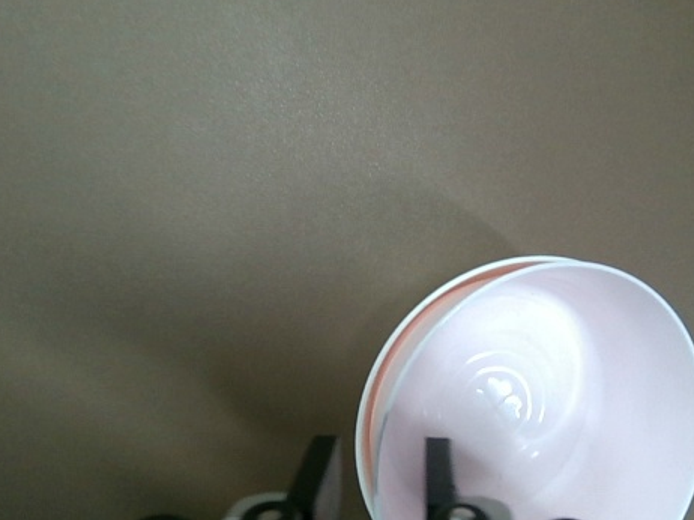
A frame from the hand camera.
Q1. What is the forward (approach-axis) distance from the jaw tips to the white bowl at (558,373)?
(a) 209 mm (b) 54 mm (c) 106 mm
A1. (b) 54 mm

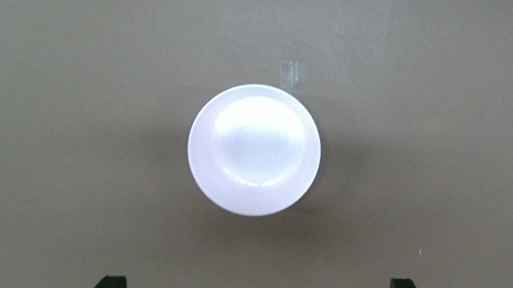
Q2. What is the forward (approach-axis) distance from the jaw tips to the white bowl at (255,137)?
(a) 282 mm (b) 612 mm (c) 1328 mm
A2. (a) 282 mm

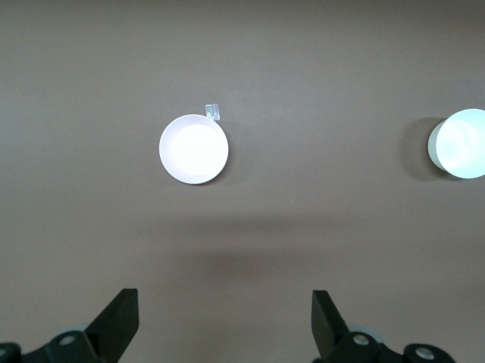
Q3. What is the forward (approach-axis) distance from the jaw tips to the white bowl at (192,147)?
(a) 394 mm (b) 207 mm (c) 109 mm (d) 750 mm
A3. (a) 394 mm

